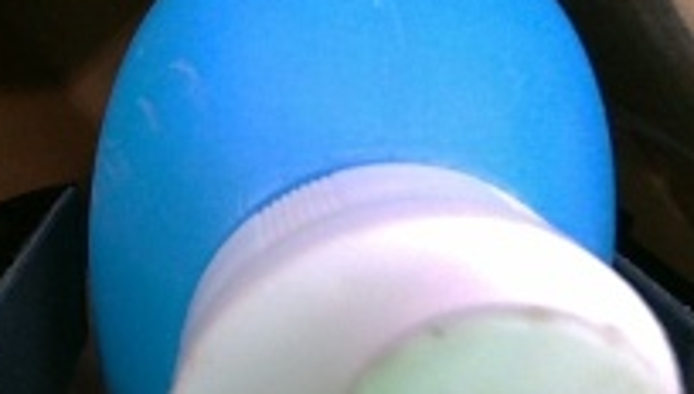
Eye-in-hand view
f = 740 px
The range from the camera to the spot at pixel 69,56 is 8.6 inches.
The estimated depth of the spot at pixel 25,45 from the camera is 8.3 inches.
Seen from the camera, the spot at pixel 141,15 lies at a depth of 8.6 inches.
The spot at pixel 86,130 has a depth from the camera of 8.3 inches.
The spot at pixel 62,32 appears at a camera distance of 8.5 inches.
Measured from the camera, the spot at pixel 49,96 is 8.0 inches away.
